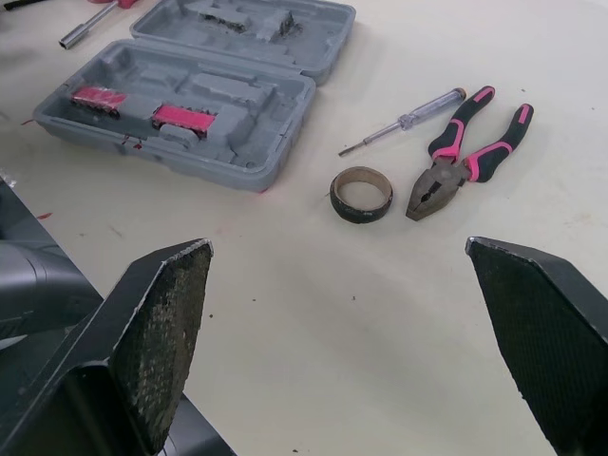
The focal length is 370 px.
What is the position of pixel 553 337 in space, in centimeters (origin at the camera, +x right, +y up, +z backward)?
(4.5, -2.0, -6.7)

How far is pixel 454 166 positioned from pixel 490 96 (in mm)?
89

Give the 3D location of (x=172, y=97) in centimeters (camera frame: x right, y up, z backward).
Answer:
(-11.3, 11.0, -30.9)

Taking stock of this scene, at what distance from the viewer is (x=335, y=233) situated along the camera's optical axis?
24.3cm

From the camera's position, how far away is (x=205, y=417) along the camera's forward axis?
0.18 m

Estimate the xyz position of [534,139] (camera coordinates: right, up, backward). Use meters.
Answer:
(0.176, 0.070, -0.288)

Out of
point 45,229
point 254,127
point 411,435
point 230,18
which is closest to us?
point 411,435

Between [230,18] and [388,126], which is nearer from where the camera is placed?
[388,126]

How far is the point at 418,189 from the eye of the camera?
0.25 meters

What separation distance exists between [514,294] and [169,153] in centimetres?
23.8

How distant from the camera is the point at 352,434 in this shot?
6.99 inches

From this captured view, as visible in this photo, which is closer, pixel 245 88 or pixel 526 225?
pixel 526 225

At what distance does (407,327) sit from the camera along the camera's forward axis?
208 mm

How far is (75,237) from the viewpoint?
0.785 ft

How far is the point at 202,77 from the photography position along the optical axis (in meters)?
0.31

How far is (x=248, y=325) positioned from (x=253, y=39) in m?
0.28

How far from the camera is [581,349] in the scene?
0.06 m

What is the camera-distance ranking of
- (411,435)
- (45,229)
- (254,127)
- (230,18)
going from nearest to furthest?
1. (411,435)
2. (45,229)
3. (254,127)
4. (230,18)

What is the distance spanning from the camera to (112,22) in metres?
0.40

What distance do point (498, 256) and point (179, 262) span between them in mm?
73

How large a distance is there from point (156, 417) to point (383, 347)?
155 mm

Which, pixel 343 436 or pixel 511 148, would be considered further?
pixel 511 148

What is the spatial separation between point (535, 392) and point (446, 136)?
233mm
